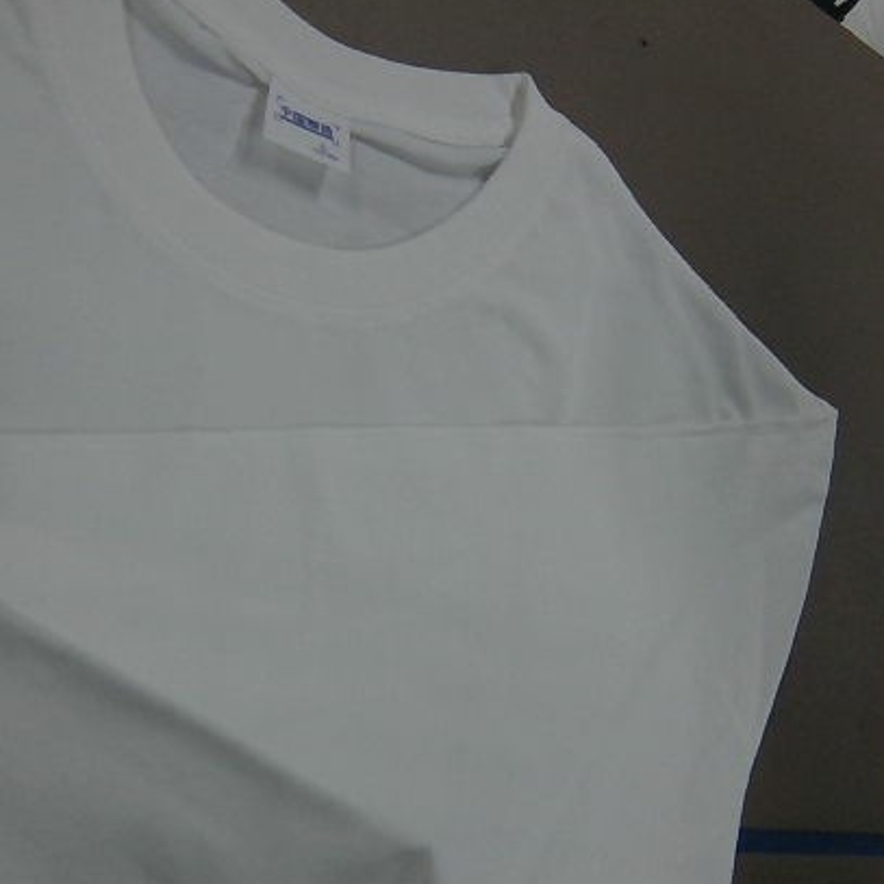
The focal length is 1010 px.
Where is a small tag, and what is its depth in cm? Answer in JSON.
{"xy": [298, 127], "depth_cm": 32.2}
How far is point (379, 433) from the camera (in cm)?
33.0
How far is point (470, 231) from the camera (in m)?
0.36
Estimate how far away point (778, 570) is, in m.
0.42
